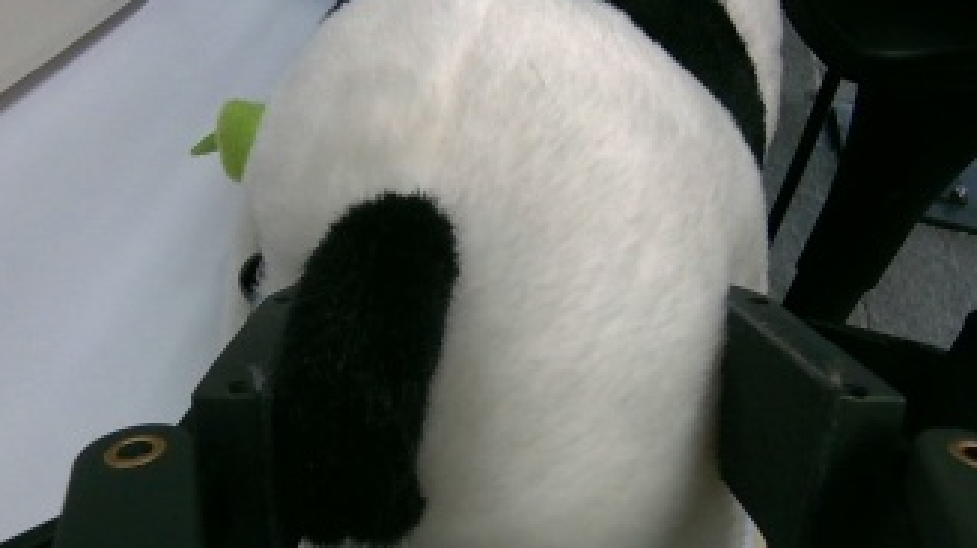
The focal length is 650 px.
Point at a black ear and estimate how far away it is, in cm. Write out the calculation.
Pixel: (361, 346)
Edge pixels: (333, 544), (383, 196)
Size in pixels = √((383 - 333)² + (544 - 196)²) = 352 px
Physical size ≈ 4.3 cm
Distance = focal length · physical size / size in pixels = 650 · 4.3 / 352 = 7.9 cm
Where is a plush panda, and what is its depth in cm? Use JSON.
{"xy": [504, 192], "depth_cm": 8.1}
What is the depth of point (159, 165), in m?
0.271
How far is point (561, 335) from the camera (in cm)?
7.9
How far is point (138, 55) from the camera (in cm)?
30.8
